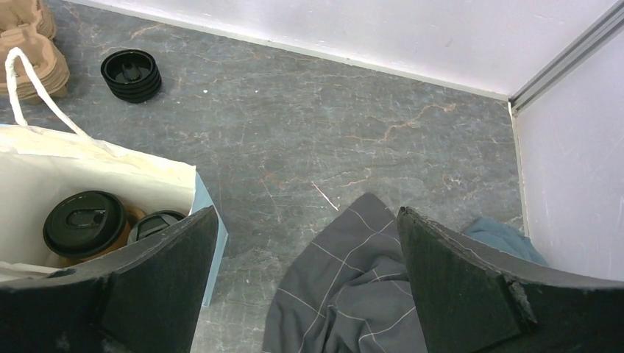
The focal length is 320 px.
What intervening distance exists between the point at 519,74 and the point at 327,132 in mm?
434

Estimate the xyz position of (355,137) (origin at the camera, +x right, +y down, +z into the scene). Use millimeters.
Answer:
(87, -78, 613)

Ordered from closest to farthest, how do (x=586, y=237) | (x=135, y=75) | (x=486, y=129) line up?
1. (x=586, y=237)
2. (x=135, y=75)
3. (x=486, y=129)

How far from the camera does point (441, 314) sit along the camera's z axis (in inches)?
3.98

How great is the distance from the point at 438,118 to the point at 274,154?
1.141ft

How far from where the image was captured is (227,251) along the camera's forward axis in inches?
19.73

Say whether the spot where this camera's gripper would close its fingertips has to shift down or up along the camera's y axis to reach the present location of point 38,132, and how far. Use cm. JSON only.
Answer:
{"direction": "up", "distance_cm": 5.5}

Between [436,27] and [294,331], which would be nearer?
[294,331]

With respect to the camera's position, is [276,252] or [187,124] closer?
[276,252]

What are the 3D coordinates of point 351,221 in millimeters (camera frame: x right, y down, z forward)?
(69, 74, 534)

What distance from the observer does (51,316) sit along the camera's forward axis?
54 mm

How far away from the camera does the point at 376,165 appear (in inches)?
23.37

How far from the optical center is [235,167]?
1.838 ft

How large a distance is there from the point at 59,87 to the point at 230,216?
36.5 centimetres

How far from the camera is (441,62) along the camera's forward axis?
674 millimetres

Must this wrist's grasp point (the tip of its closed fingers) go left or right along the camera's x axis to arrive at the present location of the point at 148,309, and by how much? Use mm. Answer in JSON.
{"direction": "left", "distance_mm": 42}

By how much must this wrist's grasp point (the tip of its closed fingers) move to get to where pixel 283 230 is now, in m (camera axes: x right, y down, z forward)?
(-0.042, 0.071, 0.375)

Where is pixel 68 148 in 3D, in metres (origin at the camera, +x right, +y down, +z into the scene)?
(-0.224, -0.027, 0.292)

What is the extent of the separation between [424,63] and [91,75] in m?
0.672

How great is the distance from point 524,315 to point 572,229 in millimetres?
611

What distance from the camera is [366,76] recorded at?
2.230 ft

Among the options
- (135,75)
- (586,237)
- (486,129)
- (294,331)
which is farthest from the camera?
(486,129)

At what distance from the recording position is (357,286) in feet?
1.451

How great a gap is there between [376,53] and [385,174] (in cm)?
28.1

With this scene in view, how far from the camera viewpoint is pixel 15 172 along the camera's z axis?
330mm

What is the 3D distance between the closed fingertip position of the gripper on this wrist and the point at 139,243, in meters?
0.073
